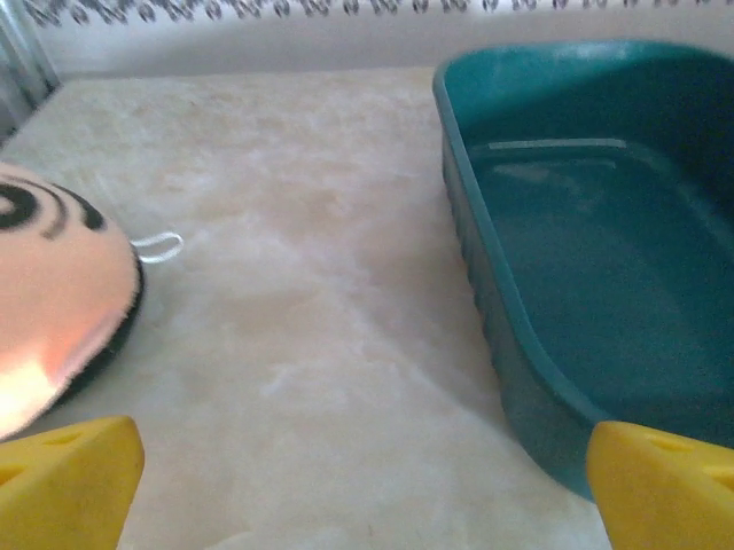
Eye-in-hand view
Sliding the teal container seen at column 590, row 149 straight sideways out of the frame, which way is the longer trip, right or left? Left.
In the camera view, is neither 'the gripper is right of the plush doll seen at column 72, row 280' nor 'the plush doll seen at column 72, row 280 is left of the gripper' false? Yes.
